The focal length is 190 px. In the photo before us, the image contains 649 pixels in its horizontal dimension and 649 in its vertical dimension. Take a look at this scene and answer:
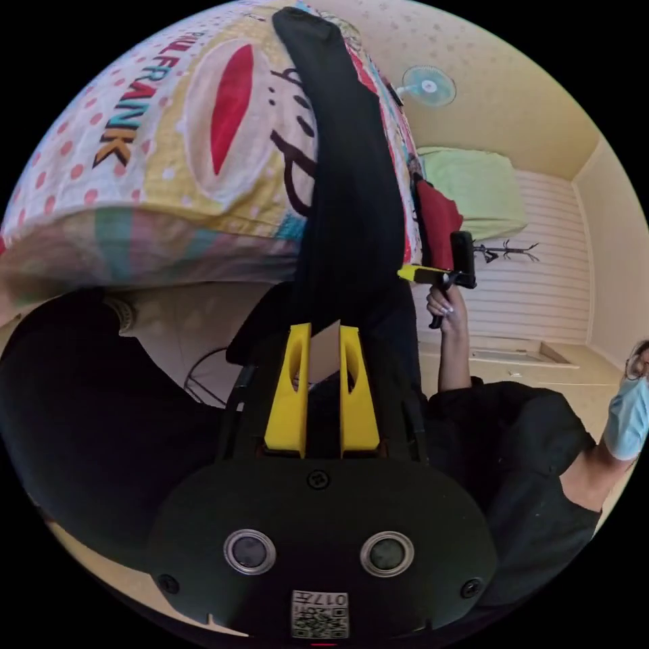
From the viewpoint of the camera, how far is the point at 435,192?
618mm

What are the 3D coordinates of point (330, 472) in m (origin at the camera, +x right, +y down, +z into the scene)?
(0.001, 0.041, 0.048)

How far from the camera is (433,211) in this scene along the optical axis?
640mm

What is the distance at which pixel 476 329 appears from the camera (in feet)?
7.403

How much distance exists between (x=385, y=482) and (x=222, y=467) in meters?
0.050

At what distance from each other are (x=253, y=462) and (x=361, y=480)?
0.033 m

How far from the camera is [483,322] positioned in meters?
2.172

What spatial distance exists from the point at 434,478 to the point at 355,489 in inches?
1.01

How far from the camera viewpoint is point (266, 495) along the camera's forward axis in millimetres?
40

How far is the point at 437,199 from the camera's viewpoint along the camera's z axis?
0.617 m

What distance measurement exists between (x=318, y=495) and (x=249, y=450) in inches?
1.18

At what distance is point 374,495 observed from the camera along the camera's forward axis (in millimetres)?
41

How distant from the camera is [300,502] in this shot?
40 millimetres

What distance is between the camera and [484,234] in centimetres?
167.6

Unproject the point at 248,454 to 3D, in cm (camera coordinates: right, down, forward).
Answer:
(-2.8, 4.3, 5.6)

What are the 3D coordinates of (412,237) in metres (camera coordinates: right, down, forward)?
(0.304, -0.338, 0.595)
